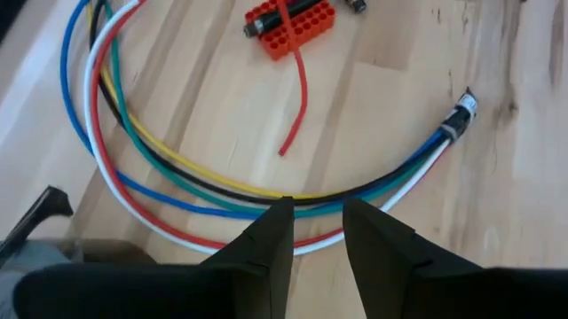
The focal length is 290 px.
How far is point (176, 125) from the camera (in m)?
0.23
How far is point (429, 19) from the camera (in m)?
0.24
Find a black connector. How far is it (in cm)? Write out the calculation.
Pixel: (462, 115)
Opposite edges: (447, 136), (475, 97)
Size in the image = sqrt((475 - 447)^2 + (136 - 97)^2) = 48 px
Actual size: about 3.5 cm
Distance = focal length * actual size / size in the image = 290 * 3.5 / 48 = 21.1 cm
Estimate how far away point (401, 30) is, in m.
0.24
